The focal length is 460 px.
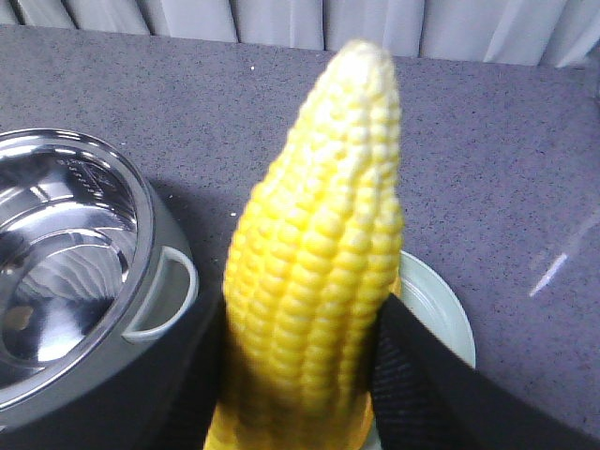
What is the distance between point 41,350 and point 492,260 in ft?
1.365

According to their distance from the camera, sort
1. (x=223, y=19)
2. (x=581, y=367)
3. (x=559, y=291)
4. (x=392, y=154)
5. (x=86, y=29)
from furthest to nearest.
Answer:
(x=86, y=29)
(x=223, y=19)
(x=559, y=291)
(x=581, y=367)
(x=392, y=154)

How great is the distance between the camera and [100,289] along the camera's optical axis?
1.442ft

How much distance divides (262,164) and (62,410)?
1.552ft

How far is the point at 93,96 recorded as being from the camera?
62.0 cm

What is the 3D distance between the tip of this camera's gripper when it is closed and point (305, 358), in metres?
0.018

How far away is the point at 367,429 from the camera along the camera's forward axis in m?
0.191

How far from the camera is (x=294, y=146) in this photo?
0.100m

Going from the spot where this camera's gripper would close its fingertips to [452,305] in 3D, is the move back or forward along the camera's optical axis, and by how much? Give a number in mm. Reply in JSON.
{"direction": "forward", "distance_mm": 281}

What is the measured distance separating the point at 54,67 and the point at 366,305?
0.690m

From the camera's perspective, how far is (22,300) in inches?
17.26

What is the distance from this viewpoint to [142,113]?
59.6 centimetres

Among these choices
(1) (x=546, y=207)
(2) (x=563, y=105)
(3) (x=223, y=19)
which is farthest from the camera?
(3) (x=223, y=19)

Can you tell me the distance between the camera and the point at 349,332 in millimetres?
103

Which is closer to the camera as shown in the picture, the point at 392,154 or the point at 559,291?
the point at 392,154

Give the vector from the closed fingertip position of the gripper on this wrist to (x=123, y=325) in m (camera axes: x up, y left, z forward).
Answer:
(-0.051, 0.121, 0.205)

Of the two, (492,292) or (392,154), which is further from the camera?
(492,292)

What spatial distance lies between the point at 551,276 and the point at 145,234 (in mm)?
359

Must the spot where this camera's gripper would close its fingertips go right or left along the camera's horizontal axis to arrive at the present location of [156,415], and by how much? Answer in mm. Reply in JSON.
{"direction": "left", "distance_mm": 20}

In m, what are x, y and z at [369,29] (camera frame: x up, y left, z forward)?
(0.230, -0.092, 0.603)

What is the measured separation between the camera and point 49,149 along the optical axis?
40.9 centimetres

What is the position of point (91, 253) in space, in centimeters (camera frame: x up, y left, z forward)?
(-4.4, 20.1, 45.7)

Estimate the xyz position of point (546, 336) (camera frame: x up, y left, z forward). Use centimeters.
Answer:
(-10.9, -21.3, 40.4)

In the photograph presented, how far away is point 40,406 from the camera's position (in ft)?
1.016

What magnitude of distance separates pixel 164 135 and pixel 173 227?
0.220m

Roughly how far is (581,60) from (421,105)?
19.7 centimetres
